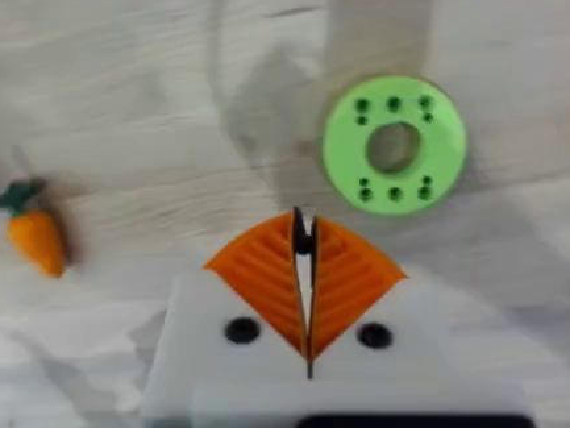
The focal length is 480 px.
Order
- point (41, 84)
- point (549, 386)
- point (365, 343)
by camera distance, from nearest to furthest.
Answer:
point (365, 343) → point (41, 84) → point (549, 386)

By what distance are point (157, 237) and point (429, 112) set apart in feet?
0.694

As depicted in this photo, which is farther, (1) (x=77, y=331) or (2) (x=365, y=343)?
(1) (x=77, y=331)

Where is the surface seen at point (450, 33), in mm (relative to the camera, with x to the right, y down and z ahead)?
(101, -110, 290)

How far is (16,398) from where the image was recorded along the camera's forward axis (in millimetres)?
430

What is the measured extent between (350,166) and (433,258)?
10.0 centimetres

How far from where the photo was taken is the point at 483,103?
303 millimetres

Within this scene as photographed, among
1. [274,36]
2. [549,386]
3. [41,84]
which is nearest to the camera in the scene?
[274,36]

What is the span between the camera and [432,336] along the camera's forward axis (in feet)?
0.452

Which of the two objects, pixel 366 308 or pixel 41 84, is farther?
pixel 41 84

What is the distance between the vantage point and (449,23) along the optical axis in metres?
0.287

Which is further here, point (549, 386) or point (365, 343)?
point (549, 386)

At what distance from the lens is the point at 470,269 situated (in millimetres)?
347

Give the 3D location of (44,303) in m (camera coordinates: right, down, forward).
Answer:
(-0.193, 0.072, 0.391)

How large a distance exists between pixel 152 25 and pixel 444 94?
0.623ft

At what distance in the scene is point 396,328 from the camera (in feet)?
0.465

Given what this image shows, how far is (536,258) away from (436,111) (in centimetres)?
13.8

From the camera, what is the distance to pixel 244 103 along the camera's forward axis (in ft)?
1.042

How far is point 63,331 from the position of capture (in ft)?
1.312

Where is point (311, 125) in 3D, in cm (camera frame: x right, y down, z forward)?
(1.8, -5.9, 31.9)

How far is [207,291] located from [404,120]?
188mm

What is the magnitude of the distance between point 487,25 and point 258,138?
0.159 meters

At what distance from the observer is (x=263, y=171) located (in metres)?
0.334
